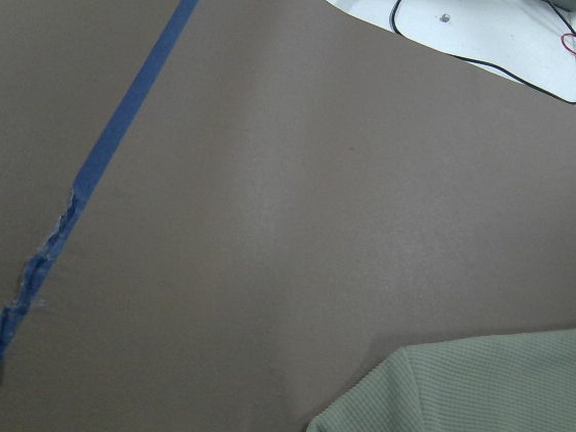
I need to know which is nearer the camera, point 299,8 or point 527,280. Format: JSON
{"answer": "point 527,280"}
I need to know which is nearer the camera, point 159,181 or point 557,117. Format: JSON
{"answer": "point 159,181"}
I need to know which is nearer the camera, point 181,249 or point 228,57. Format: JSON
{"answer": "point 181,249"}
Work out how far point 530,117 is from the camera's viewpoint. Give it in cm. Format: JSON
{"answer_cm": 33.3}
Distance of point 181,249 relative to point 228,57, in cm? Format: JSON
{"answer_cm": 12.9}
